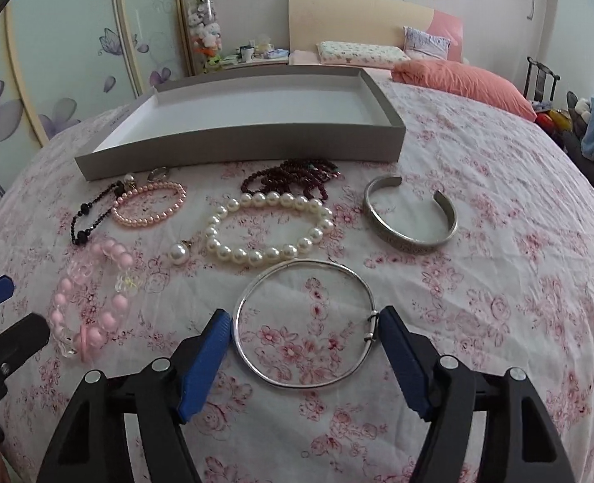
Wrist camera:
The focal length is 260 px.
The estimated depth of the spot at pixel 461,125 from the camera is 10 inches.
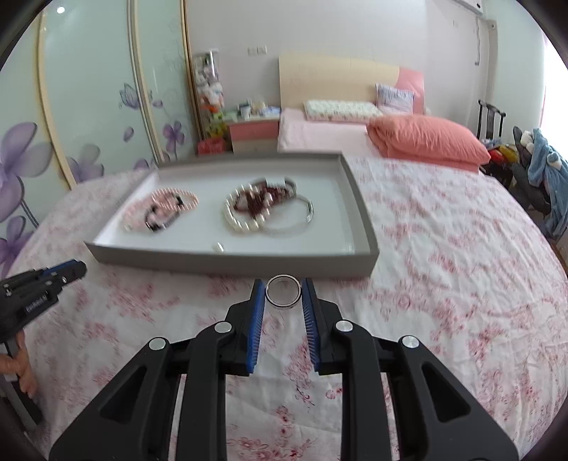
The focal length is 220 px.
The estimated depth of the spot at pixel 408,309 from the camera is 6 inches.
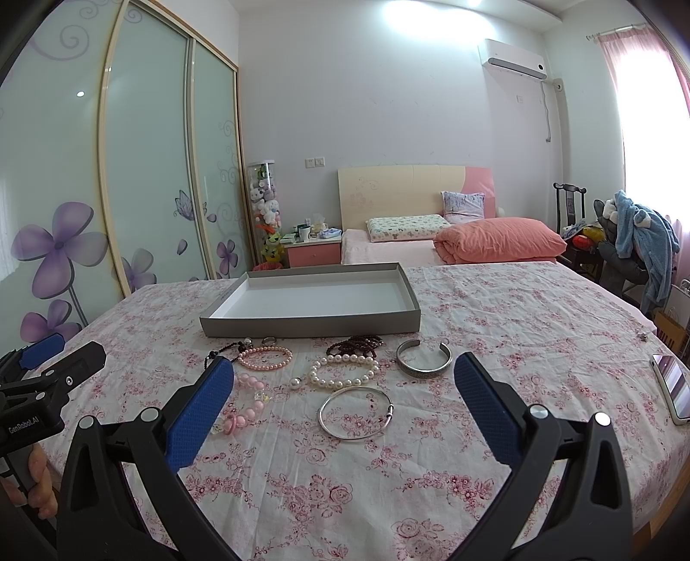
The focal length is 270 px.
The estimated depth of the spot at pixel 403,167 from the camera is 86 inches.
